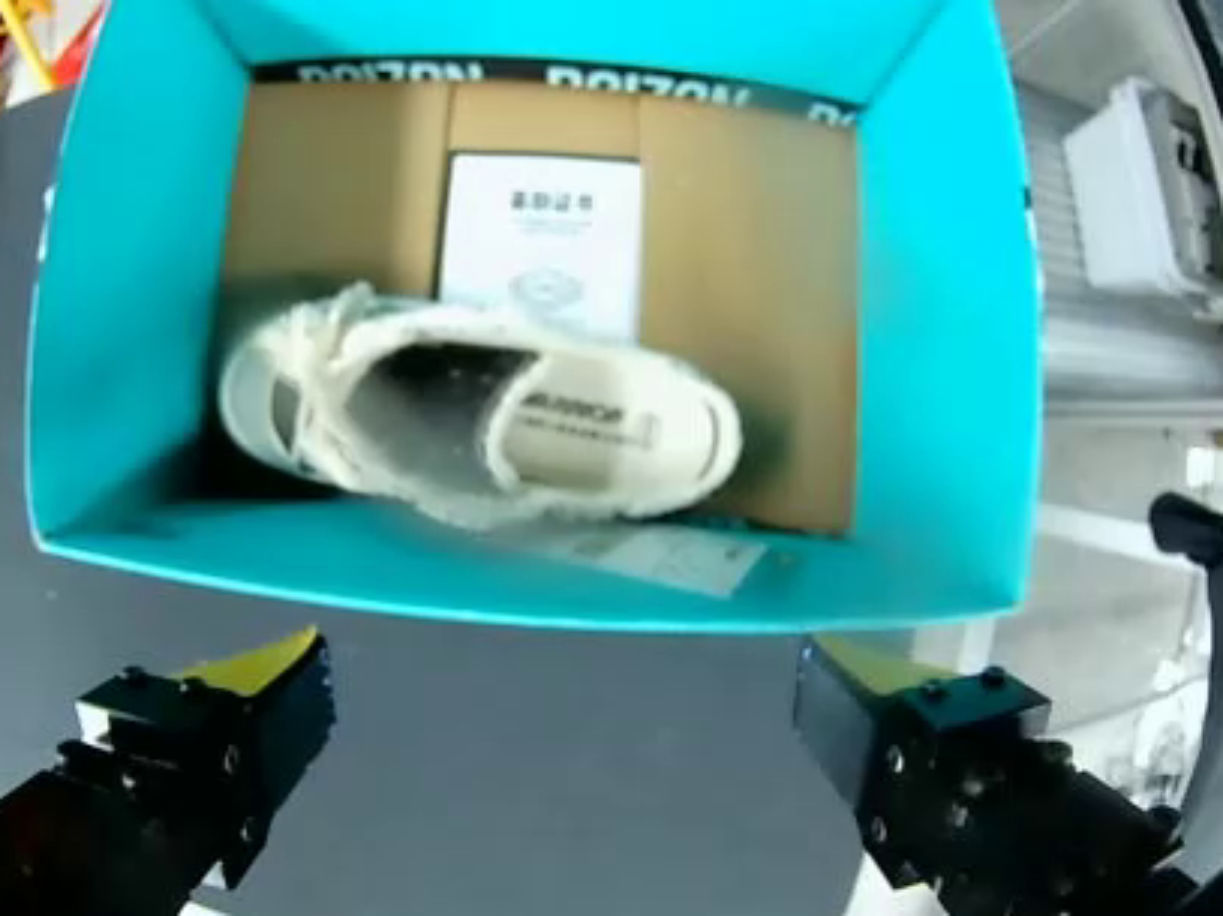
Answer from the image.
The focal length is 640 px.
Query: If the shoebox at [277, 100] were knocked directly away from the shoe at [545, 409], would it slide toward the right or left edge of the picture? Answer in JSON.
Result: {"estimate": "left"}
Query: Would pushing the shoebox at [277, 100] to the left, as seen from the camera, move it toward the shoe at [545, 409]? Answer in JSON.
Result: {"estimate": "no"}
